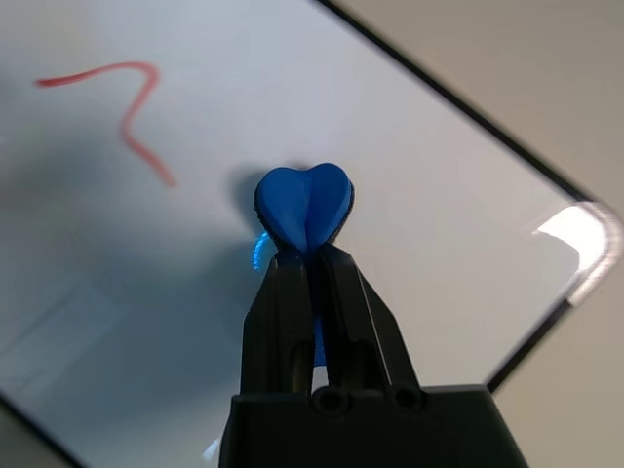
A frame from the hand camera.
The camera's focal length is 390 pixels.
<question>Now find how far the eraser at [303, 205] is from the spot at pixel [285, 276]. Measure in cm. Leave out the unit.</question>
<answer>4.1</answer>
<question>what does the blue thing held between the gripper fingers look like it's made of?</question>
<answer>soft foam or felt</answer>
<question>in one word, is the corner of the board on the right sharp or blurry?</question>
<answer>blurry</answer>
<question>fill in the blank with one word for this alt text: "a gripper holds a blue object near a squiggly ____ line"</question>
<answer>red</answer>
